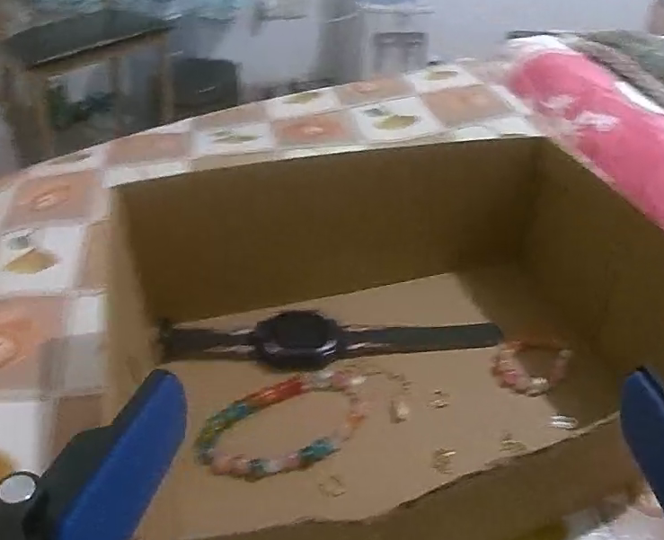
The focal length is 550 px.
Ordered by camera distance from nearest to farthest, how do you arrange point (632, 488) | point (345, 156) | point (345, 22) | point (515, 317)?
1. point (632, 488)
2. point (345, 156)
3. point (515, 317)
4. point (345, 22)

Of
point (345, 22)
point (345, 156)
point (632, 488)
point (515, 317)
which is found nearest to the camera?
point (632, 488)

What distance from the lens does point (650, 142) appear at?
0.535 meters

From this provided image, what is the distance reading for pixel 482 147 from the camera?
352 millimetres

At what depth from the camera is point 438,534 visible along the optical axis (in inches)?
7.52

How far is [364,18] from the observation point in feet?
5.393

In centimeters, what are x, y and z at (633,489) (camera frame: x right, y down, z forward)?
(16.5, 12.9, 26.1)

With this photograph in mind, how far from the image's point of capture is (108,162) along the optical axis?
21.42 inches

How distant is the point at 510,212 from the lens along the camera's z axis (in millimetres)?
392

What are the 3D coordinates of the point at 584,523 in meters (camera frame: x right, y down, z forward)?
(0.129, 0.139, 0.249)

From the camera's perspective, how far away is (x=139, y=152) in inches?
22.21

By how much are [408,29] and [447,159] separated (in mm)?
1528

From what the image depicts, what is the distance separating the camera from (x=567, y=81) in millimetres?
658

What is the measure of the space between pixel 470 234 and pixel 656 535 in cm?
24.5

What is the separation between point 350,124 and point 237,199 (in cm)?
33.3

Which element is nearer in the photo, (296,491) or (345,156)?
(296,491)

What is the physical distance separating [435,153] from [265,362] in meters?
0.171

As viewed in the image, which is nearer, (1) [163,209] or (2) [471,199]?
(1) [163,209]

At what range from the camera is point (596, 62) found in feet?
2.371

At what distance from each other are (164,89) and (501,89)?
3.018 feet

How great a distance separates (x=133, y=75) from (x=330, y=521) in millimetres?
1681

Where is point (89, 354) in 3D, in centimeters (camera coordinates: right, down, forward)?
(-16.1, 5.7, 33.8)

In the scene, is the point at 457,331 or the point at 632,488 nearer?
the point at 632,488
